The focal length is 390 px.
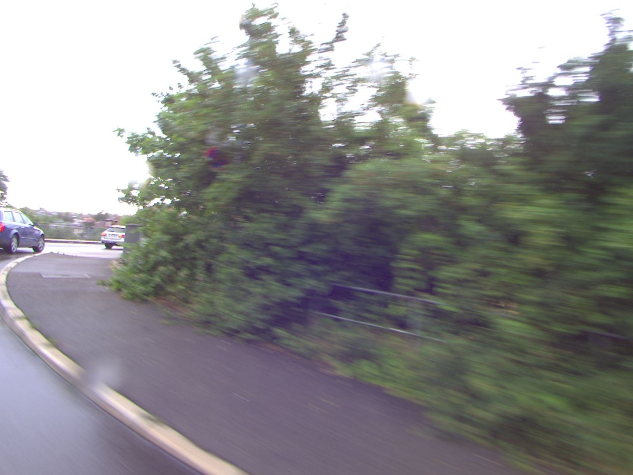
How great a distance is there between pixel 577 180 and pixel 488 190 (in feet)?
3.94

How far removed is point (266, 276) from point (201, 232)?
79.6 inches

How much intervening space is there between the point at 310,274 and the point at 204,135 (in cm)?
266

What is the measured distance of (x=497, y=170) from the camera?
4.92 m

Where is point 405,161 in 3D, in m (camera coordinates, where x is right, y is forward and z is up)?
(1.27, 5.57, 1.04)

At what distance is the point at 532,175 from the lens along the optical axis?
4961 millimetres

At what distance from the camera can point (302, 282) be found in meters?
5.58

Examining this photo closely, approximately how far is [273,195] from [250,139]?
848 mm

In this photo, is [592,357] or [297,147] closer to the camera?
[592,357]

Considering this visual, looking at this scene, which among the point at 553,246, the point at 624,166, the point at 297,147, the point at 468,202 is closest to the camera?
the point at 553,246

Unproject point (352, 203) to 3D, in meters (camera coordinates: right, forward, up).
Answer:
(0.46, 4.97, 0.42)

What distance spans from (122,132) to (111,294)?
3089 mm

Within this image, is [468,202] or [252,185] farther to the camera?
[252,185]

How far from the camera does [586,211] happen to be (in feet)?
14.3

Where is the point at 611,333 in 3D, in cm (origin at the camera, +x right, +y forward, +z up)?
(318, 413, -99)

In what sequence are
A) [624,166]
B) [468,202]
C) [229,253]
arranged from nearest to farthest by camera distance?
[624,166], [468,202], [229,253]

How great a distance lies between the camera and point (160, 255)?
7159 millimetres

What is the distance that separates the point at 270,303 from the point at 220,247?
1.56 meters

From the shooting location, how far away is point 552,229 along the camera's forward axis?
3821 millimetres

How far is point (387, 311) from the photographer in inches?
217

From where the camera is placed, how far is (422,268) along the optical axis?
5.21m

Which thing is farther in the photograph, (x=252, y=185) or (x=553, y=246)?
(x=252, y=185)

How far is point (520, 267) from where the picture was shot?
435 centimetres
